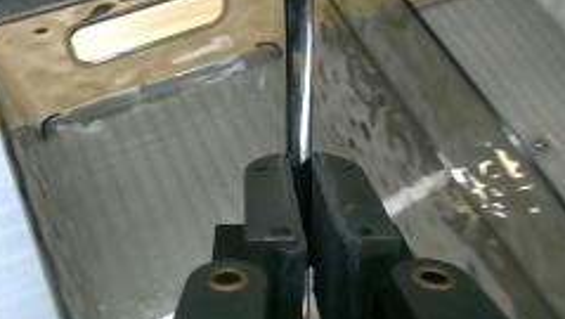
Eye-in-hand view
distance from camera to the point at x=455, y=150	25.2 cm.
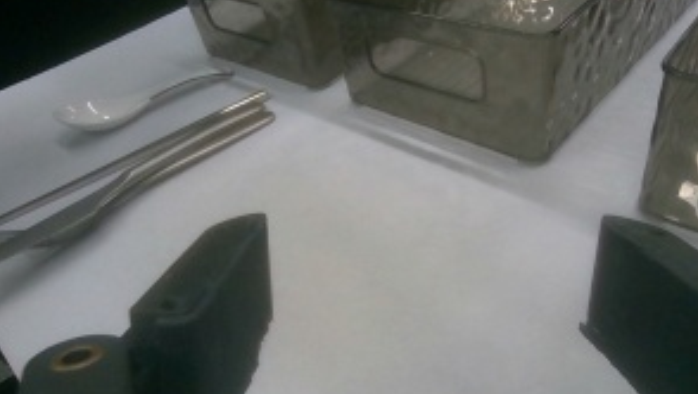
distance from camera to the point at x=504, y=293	22.2 cm.
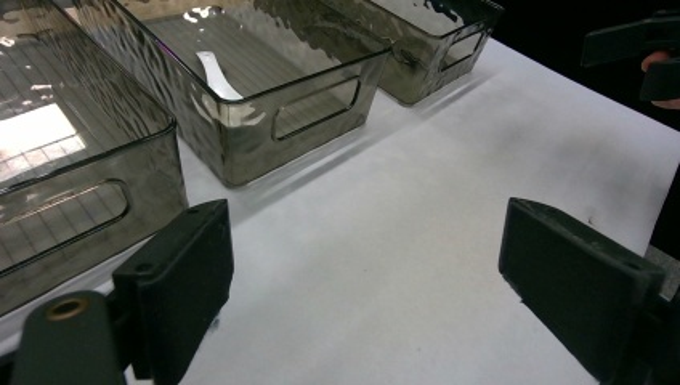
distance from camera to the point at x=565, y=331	7.2 cm.
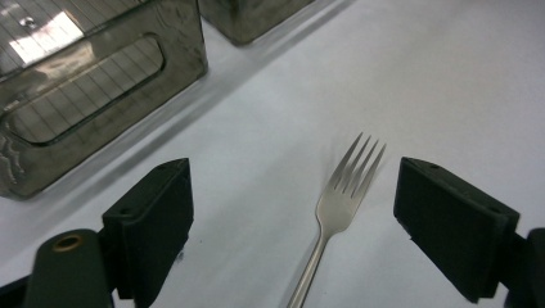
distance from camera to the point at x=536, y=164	20.1 cm.
